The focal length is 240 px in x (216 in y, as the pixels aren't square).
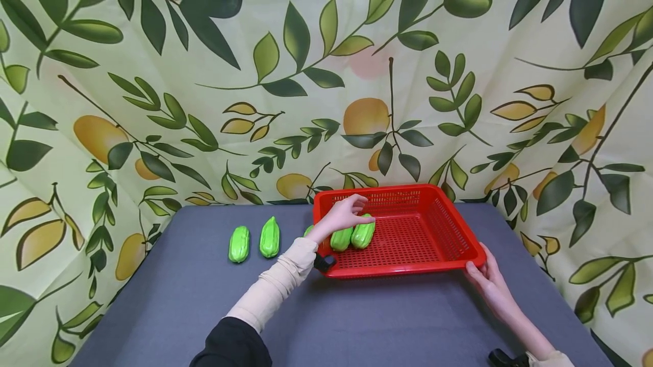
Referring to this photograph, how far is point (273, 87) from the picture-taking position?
0.47 metres

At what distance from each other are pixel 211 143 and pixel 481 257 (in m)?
0.66

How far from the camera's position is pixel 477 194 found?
2.253ft

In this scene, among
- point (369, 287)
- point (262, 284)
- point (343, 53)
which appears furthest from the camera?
point (369, 287)

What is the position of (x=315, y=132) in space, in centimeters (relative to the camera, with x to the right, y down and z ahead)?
(-2.2, -13.6, 55.8)

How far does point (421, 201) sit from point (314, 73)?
0.47 metres

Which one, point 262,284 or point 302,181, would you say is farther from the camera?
point 302,181

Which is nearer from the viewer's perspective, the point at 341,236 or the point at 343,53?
the point at 343,53

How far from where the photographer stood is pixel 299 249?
16.18 inches

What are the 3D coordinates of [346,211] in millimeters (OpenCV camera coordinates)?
(43, 61, 477)

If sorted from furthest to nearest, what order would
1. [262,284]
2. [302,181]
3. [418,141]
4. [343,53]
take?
1. [302,181]
2. [418,141]
3. [343,53]
4. [262,284]

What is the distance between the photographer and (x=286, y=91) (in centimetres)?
47.8

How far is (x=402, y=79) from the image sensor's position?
45.4cm

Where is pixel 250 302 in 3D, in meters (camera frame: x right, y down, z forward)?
(-0.111, 0.197, 0.352)

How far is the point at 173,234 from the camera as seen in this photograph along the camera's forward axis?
0.69 m

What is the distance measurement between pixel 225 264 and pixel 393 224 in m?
0.47

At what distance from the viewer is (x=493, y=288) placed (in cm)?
42.1

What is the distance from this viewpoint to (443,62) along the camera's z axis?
0.45 m

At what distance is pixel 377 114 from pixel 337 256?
1.282ft

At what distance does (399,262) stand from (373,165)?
27.8 centimetres

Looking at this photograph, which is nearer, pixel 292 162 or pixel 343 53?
pixel 343 53

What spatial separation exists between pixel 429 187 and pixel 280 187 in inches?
16.78

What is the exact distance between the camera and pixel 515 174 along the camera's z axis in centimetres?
65.9
